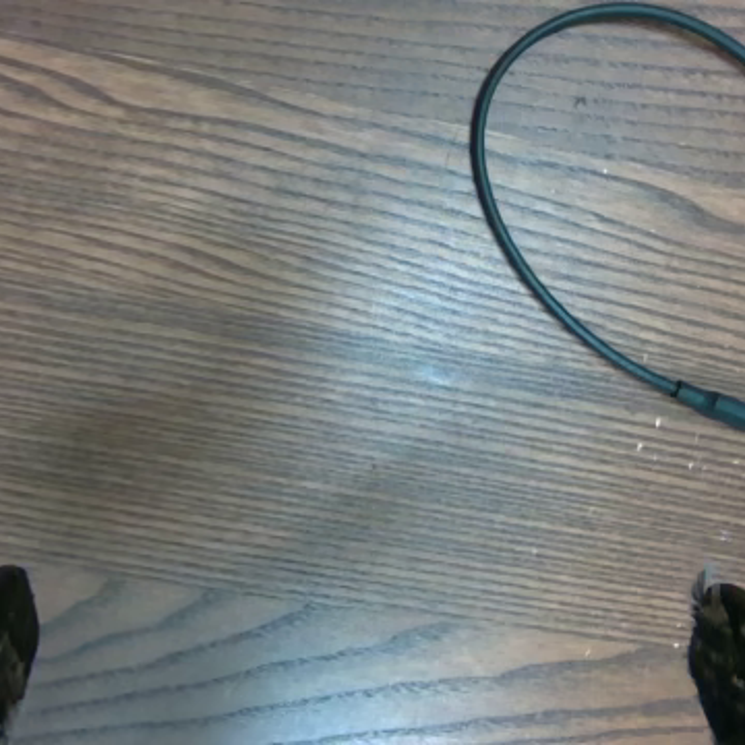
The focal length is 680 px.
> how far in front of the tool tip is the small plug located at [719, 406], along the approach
129 millimetres
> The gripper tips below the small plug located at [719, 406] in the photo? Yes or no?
yes
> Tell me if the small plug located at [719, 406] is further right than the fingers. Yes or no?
yes
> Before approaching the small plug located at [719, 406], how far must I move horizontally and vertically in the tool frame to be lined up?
right 117 millimetres / down 38 millimetres
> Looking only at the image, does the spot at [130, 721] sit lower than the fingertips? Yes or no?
yes
